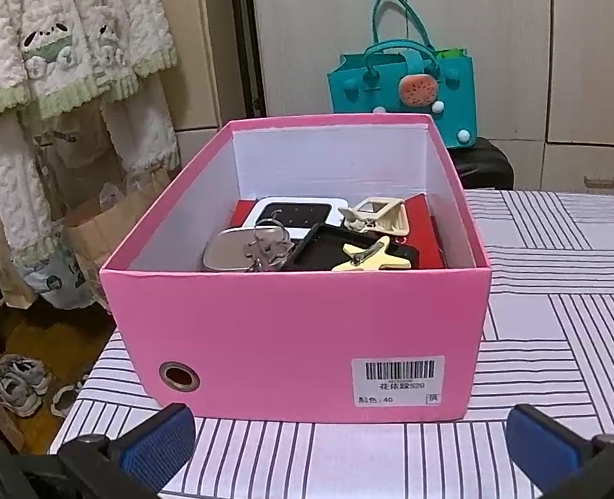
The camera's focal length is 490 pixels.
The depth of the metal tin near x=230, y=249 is 16 in.
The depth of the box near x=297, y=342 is 10 in.
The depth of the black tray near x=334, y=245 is 15 in.
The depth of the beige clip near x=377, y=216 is 16 in.
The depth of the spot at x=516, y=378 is 12 in.
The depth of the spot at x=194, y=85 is 51 in.
